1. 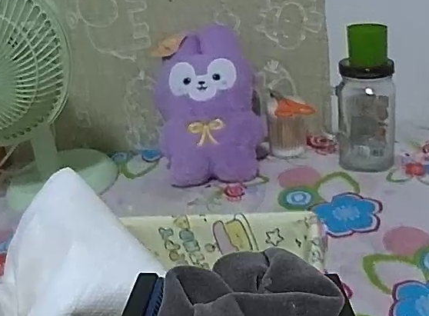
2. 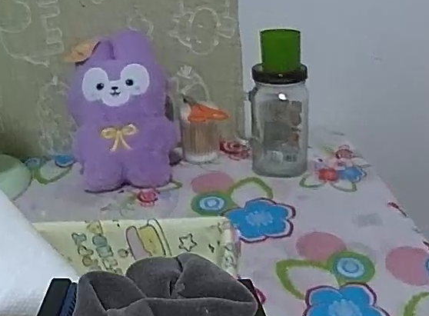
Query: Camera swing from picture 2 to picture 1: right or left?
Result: Left
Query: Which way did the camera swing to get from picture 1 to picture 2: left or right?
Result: Right
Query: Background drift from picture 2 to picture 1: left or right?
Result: Right
